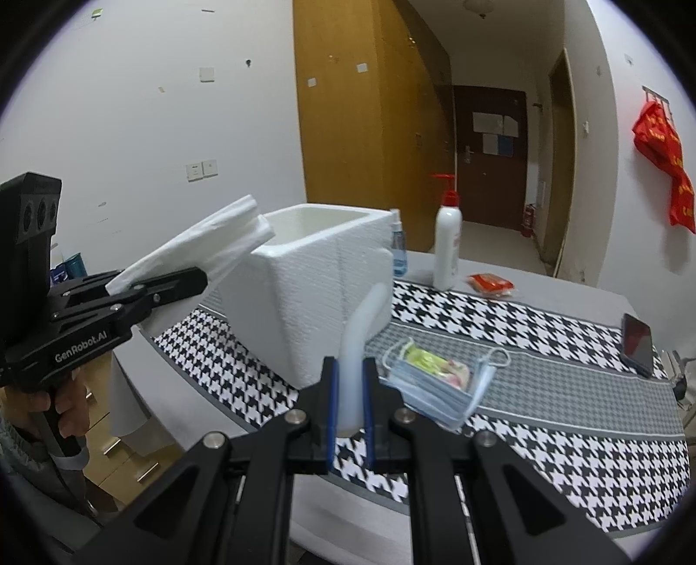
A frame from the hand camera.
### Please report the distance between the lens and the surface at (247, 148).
1.23 m.

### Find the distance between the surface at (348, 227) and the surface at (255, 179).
1.34 m.

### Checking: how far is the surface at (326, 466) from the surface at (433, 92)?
2.92 m.

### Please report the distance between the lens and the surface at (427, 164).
2.10 m.

